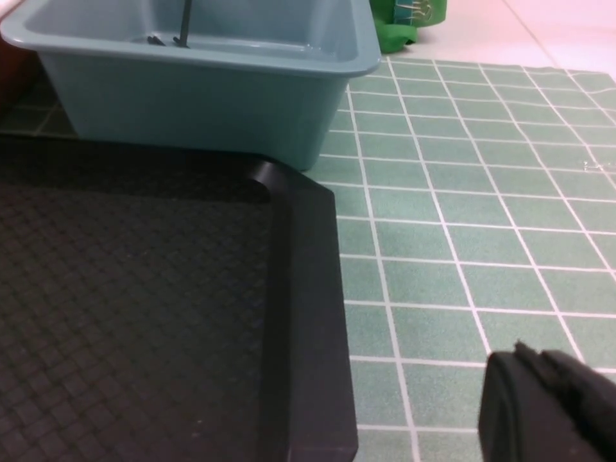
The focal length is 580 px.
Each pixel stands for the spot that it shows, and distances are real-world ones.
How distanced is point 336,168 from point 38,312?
0.876ft

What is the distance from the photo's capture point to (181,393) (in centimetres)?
28.2

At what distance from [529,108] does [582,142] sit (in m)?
0.085

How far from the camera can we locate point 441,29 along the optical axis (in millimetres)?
885

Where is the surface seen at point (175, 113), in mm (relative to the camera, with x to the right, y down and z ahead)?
(-95, -85, 423)

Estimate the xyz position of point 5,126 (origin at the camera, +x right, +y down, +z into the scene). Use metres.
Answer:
(-0.242, -0.084, 0.474)

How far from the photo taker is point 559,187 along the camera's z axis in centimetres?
52.2

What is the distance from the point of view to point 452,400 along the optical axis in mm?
306

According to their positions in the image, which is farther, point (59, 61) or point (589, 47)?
point (589, 47)

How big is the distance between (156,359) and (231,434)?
0.059 m

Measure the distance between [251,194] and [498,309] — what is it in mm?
195

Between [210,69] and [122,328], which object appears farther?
[210,69]

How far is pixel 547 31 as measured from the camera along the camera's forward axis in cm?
93.4

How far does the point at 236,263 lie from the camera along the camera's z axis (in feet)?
1.214

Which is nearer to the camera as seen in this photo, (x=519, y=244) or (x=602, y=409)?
(x=602, y=409)

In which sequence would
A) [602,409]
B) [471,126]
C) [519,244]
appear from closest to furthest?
[602,409] → [519,244] → [471,126]

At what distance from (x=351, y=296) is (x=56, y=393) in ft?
0.571

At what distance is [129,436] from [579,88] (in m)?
0.702

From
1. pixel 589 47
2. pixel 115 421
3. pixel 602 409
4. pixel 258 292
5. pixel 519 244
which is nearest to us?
pixel 602 409

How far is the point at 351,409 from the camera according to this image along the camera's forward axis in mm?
244

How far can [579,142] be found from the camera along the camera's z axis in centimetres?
60.8

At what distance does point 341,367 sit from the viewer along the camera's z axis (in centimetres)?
25.8

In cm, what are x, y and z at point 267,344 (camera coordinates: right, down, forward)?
(-2.2, 6.1, 31.1)
